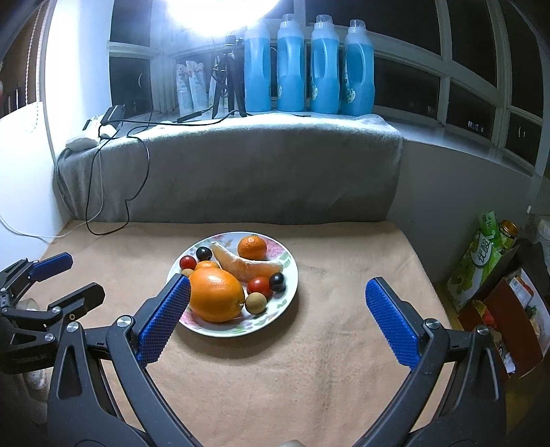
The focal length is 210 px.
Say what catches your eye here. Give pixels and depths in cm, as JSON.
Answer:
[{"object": "floral plate", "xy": [287, 272], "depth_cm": 27.4}, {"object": "tan tabletop", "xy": [275, 371], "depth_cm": 18.1}, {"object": "tangerine", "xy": [252, 247], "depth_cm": 28.3}, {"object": "tan cloth", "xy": [309, 361], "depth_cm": 18.9}]

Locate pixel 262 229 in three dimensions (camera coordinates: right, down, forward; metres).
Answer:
(-0.027, 0.023, 0.395)

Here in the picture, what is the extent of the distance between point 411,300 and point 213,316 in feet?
0.85

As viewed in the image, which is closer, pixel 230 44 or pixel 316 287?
pixel 316 287

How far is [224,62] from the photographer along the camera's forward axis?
0.35 metres

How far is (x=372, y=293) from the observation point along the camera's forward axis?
10.1 centimetres

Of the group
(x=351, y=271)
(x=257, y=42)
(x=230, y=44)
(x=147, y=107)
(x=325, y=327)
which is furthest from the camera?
(x=147, y=107)

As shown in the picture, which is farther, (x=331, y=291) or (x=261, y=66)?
(x=261, y=66)

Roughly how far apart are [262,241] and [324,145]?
0.586 ft

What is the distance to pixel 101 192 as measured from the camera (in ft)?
1.23

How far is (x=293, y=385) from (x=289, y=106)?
0.59 meters

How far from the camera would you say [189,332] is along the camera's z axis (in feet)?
0.72

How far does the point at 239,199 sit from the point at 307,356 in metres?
0.28

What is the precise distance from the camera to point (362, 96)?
467 millimetres

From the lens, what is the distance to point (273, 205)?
38.7 cm

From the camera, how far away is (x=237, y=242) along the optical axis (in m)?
0.33

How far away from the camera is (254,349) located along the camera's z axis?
0.20 m

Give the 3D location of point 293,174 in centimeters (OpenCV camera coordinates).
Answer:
(2.8, -7.2, 35.0)
